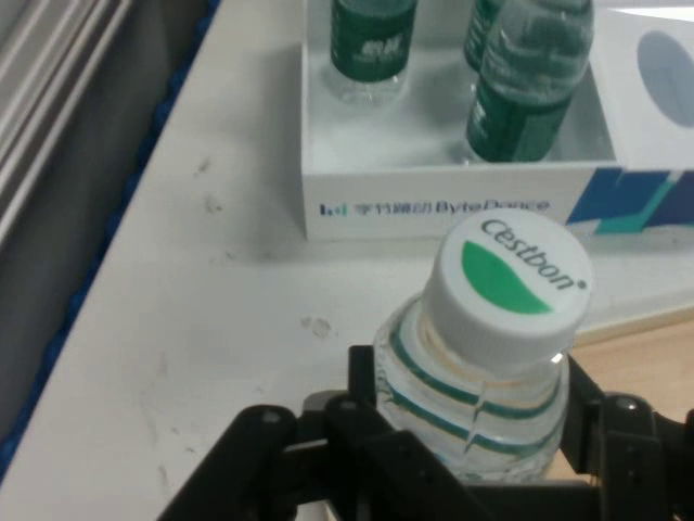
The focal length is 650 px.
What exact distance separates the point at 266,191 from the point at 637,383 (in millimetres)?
282

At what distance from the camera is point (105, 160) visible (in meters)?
0.832

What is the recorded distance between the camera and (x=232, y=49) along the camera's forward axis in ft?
1.843

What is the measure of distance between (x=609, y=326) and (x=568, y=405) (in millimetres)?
295

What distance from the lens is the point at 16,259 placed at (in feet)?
2.234

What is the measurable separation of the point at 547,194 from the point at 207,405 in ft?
0.821

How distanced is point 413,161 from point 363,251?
8.6 centimetres

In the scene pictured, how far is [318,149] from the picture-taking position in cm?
50.1

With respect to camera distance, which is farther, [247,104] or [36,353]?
[36,353]

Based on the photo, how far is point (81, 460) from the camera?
0.391 metres

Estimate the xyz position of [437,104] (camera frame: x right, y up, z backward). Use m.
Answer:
(0.071, 0.123, -0.523)

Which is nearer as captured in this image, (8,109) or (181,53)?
(8,109)

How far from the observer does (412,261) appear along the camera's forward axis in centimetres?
45.6

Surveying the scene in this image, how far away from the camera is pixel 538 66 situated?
0.378m

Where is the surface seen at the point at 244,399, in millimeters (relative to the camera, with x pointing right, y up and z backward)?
(-64, -87, -407)

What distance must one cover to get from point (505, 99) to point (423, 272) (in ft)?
0.415

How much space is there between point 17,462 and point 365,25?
34.9cm

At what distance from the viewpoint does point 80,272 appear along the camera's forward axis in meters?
0.816

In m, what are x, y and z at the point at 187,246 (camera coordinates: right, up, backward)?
(-0.113, 0.009, -0.463)

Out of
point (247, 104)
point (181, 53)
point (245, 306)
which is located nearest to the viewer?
point (245, 306)

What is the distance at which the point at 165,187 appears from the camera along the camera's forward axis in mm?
490

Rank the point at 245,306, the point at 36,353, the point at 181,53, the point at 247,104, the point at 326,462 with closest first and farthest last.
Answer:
1. the point at 326,462
2. the point at 245,306
3. the point at 247,104
4. the point at 36,353
5. the point at 181,53

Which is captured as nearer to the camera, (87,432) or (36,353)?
(87,432)
